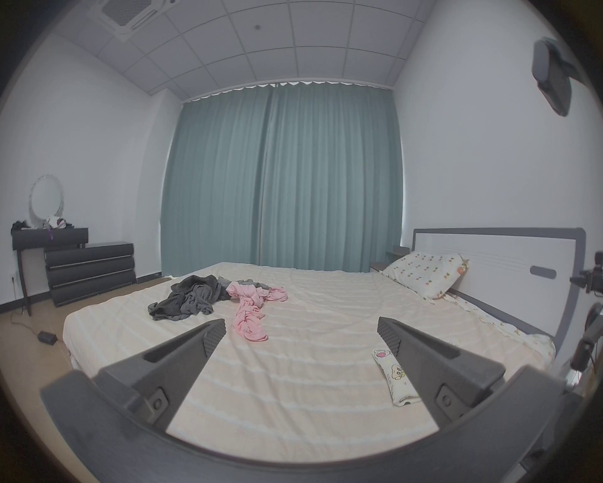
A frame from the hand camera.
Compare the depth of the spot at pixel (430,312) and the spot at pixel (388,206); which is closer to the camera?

the spot at pixel (430,312)

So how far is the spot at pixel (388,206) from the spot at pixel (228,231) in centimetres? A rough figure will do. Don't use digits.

one hundred ninety-four centimetres

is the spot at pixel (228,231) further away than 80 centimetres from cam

yes

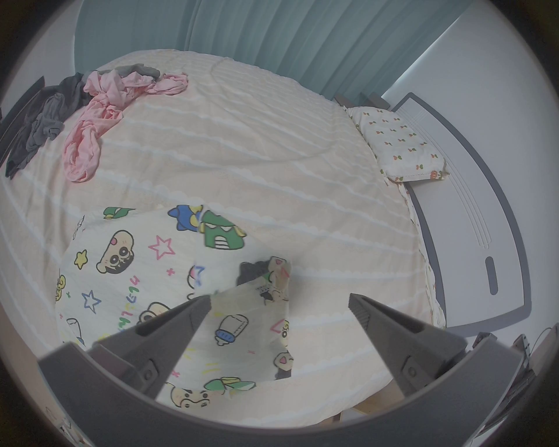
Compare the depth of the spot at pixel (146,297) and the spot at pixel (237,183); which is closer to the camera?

the spot at pixel (146,297)

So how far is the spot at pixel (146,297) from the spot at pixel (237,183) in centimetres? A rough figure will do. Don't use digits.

twenty-one centimetres

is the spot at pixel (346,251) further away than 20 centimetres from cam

yes

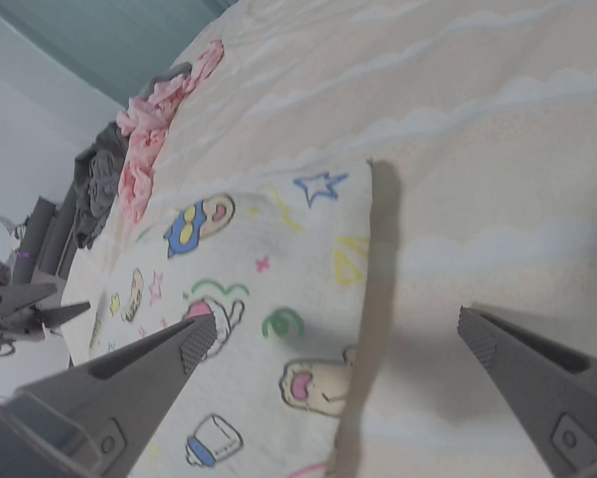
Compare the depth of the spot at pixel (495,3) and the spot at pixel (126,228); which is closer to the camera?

the spot at pixel (495,3)

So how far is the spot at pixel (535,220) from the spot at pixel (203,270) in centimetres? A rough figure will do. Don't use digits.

sixteen centimetres

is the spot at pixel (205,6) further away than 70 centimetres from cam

yes

